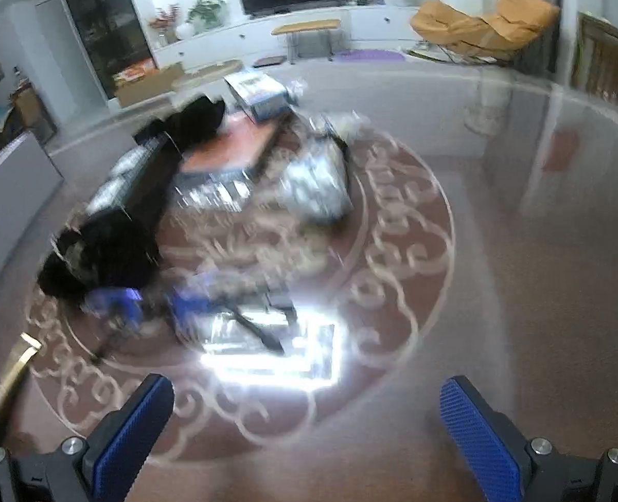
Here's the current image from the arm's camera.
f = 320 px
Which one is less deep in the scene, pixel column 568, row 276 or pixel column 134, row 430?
Pixel column 134, row 430
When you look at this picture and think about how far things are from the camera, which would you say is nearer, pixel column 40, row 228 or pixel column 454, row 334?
Pixel column 454, row 334
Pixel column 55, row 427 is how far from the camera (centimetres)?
13.0cm
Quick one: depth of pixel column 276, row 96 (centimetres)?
27.6cm
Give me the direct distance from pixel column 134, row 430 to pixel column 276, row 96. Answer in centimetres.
28.6cm
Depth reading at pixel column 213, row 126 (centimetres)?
27.9cm
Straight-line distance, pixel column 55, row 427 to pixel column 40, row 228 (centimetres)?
28.1cm
